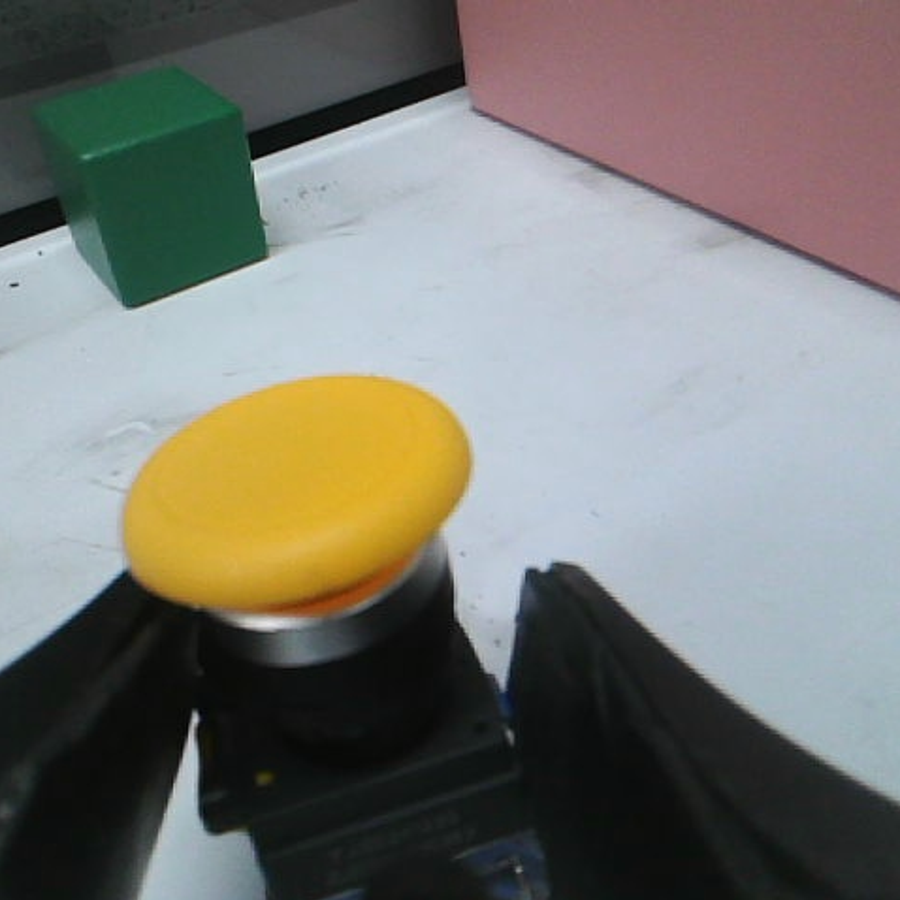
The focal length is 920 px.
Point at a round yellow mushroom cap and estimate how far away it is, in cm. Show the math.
Location: (307, 484)
Opposite edges: (124, 535), (467, 450)
Span in the image = √((467 − 124)² + (535 − 450)²) = 353 px
True span ≈ 3.9 cm
Depth = focal length × true span ÷ span in the image = 920 × 3.9 ÷ 353 = 10.2 cm
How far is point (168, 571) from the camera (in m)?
0.10
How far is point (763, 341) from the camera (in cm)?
23.6
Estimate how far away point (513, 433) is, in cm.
22.1
